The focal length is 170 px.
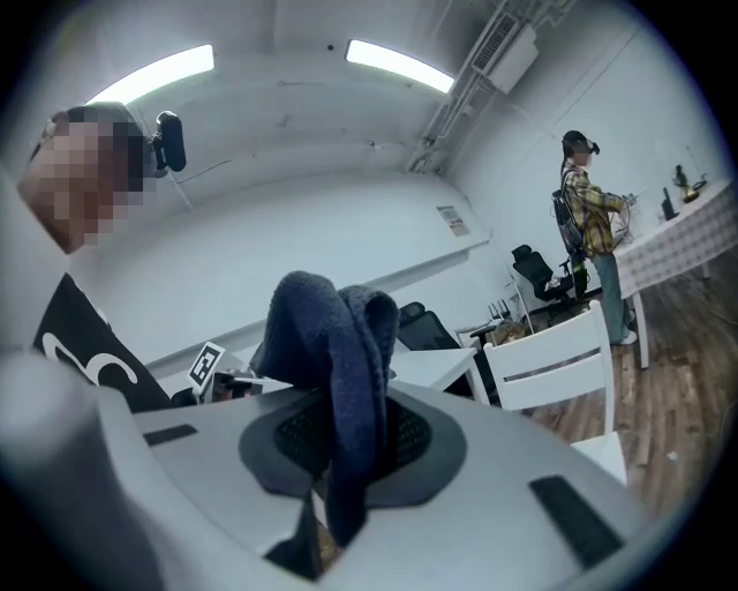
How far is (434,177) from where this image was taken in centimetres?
265.8

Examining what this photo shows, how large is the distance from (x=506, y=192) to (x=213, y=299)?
3881 millimetres

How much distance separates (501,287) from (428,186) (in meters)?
1.99

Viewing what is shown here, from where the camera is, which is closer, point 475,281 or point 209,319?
point 209,319

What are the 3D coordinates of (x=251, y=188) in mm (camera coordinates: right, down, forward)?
(-1302, -1259, 1671)

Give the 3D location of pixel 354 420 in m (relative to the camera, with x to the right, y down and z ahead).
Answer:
(-0.003, 0.048, 0.058)

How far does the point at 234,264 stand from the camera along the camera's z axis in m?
1.38

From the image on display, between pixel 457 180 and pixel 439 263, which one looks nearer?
pixel 439 263

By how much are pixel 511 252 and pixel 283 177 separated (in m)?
3.25

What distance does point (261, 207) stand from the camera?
1626 millimetres

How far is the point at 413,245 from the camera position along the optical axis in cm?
197.4

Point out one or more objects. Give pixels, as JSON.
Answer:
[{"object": "cloth", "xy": [329, 335]}]

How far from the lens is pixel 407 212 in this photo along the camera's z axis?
2.13m

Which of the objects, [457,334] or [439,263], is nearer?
[457,334]

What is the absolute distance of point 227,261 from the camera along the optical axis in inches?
54.09

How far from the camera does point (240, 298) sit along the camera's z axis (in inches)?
51.90

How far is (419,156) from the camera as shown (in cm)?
226.7

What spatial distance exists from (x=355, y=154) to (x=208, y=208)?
190.1cm
